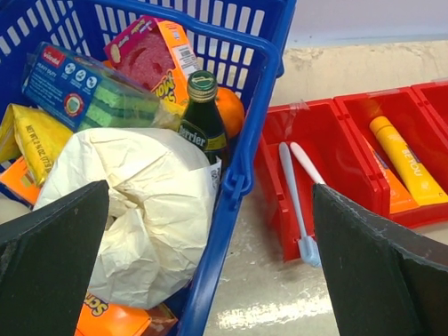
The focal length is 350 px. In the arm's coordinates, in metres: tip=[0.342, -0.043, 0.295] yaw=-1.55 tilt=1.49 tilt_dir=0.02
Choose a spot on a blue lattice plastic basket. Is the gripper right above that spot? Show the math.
Blue lattice plastic basket: at (240, 16)
Where the gripper would land: (208, 254)
Offset right in the picture ~ 0.029 m
Offset up in the picture ~ 0.286 m
Picture right, in the arm's axes = (cos(yaw), sin(yaw)) = (cos(-1.55), sin(-1.55)) = (0.021, -1.000)
Picture up, in the arm's axes = (-sin(yaw), cos(yaw)) = (1.000, 0.021)
Move = offset right * picture right + offset up * picture up = 0.029 * (0.021, -1.000) + 0.286 * (1.000, 0.021) = (0.287, -0.023) m
Goal = tip + move = (0.342, -0.043) + (0.287, -0.023) = (0.629, -0.066) m
Length of the move = sqrt(0.287**2 + (-0.023)**2) = 0.288 m
Lined up (within 0.02 m)? 0.288 >= 0.02, so no
